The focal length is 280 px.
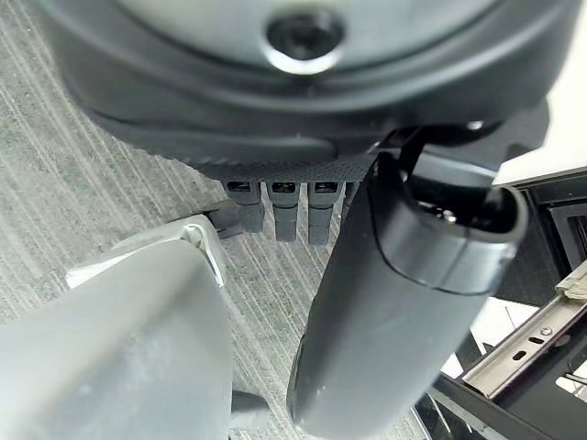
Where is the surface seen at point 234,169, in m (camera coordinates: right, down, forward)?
(-0.025, -0.021, 0.094)

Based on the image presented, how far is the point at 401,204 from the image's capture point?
60 mm

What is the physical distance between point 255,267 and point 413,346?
0.562 meters

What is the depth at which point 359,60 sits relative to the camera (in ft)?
0.162

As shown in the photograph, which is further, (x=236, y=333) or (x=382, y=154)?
(x=236, y=333)

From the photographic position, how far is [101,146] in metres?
0.528

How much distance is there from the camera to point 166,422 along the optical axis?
7.6 cm

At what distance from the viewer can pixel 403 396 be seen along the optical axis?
7.9 centimetres

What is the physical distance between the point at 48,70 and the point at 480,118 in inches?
28.50

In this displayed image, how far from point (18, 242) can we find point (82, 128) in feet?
0.807

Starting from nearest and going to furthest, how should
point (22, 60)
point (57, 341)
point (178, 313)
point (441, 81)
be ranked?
1. point (441, 81)
2. point (57, 341)
3. point (178, 313)
4. point (22, 60)

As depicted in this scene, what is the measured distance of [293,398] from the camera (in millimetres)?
99

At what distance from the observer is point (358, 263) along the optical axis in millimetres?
69

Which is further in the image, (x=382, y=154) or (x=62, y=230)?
(x=62, y=230)

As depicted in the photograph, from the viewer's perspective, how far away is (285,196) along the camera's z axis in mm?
132

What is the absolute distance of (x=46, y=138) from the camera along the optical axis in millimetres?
508

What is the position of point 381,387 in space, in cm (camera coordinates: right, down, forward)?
(2.1, 4.4, 7.8)

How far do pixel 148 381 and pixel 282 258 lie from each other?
55.1 cm

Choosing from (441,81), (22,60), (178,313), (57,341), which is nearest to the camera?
(441,81)

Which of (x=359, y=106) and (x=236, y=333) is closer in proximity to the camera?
(x=359, y=106)

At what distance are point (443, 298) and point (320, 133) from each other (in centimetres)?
4.6

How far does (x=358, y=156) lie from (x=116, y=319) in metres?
0.088

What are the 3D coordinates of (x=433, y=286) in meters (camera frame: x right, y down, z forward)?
(0.028, 0.012, 0.061)
